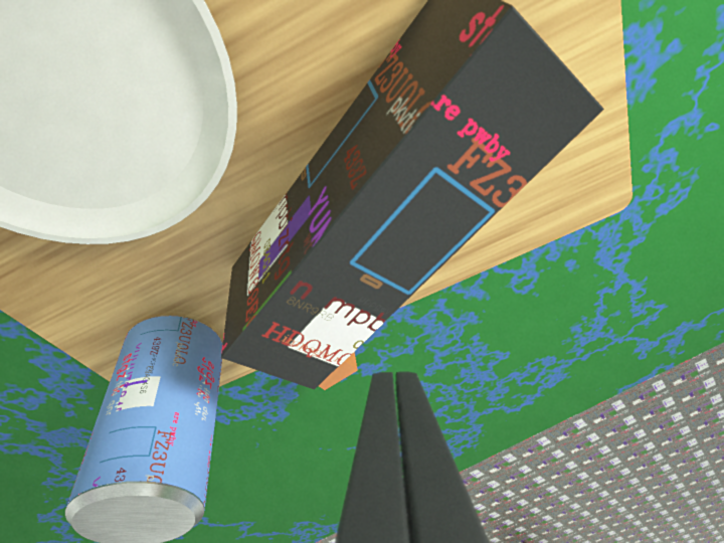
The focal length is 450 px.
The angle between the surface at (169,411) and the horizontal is 90°.
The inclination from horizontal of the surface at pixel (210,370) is 90°.
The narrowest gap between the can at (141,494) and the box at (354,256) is 5 centimeters.
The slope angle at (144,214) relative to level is 29°.
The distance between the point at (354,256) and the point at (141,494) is 15 centimeters.
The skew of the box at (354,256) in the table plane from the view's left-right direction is 52°.
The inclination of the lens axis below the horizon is 50°.
